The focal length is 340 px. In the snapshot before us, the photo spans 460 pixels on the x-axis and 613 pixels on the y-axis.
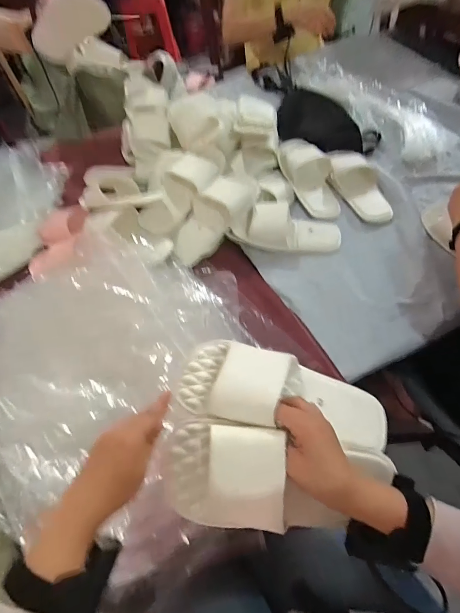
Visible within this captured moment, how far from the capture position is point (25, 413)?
496 mm

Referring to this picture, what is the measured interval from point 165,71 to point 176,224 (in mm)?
688

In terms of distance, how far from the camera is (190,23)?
201.0cm

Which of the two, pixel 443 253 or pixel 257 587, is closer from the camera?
pixel 257 587

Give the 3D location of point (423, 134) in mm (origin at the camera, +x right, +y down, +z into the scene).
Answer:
(444, -394, 787)

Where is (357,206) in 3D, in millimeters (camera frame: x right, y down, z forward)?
(271, -212, 726)

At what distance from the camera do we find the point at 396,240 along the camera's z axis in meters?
0.669

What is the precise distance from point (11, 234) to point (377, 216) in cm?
77.7

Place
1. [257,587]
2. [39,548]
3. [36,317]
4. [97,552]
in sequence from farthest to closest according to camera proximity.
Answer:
[36,317] > [257,587] > [97,552] > [39,548]

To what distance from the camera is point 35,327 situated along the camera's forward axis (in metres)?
0.565

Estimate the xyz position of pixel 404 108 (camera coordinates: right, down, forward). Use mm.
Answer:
(410, -465, 806)

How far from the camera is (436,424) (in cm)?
67.8

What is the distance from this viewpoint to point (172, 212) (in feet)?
2.332

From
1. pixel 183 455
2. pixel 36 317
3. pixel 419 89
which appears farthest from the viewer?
pixel 419 89

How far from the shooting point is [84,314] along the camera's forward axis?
56.9 cm

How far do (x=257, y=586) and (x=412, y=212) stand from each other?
706 mm

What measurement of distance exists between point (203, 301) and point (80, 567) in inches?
15.41

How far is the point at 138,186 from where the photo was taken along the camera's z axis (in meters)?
0.764

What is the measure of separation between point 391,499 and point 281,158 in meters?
0.692

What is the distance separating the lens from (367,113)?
0.853 m

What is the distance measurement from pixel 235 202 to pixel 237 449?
18.91 inches

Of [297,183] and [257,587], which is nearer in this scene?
[257,587]

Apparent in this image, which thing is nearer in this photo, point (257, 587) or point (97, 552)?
point (97, 552)
